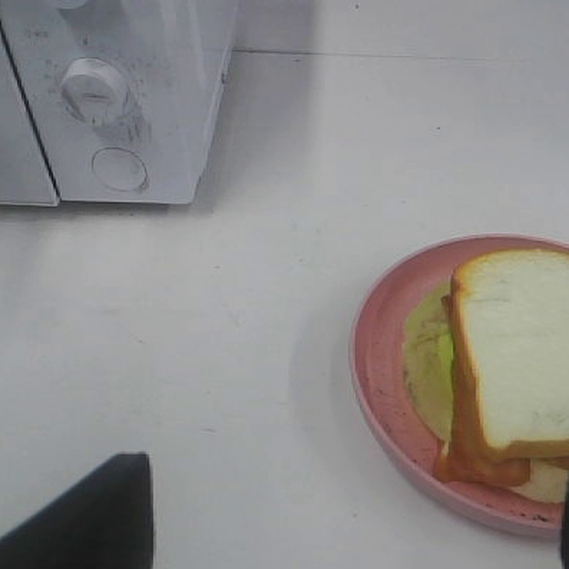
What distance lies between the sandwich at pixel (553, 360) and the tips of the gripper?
284 millimetres
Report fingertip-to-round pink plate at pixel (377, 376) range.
304 millimetres
